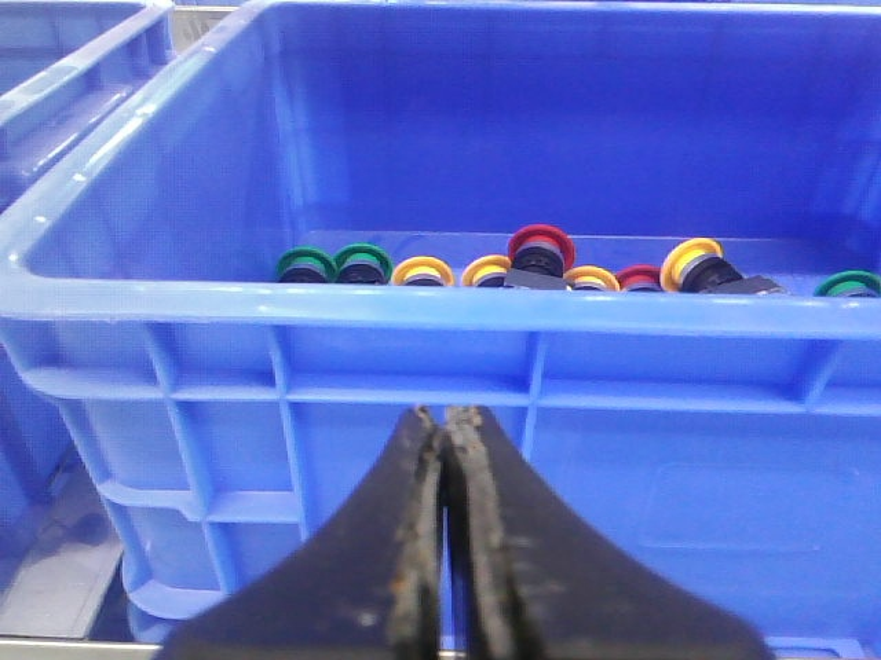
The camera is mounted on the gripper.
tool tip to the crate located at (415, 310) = 5 cm
